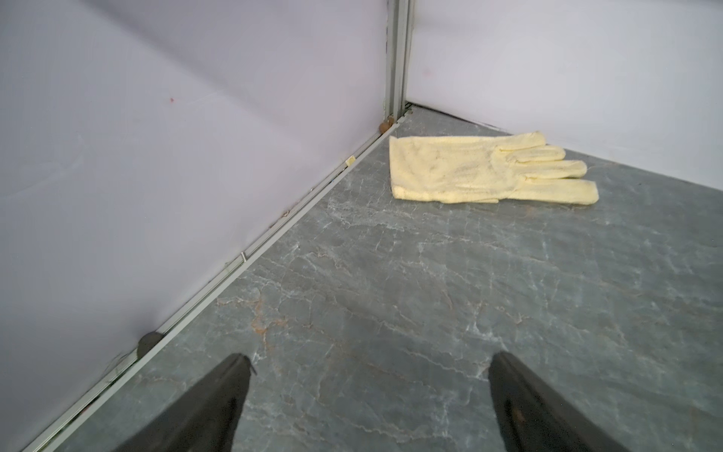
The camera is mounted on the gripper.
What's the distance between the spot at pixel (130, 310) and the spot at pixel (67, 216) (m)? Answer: 0.092 m
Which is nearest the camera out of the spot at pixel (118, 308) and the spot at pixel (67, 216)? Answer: the spot at pixel (67, 216)
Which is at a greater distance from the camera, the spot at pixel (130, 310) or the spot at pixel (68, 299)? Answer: the spot at pixel (130, 310)
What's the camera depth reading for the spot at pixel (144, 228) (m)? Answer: 0.215 m
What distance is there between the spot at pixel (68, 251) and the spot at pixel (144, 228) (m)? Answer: 0.045 m
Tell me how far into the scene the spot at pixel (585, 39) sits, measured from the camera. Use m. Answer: 0.323 m
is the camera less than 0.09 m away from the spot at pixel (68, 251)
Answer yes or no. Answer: no
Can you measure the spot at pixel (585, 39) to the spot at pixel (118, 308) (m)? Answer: 0.580 m
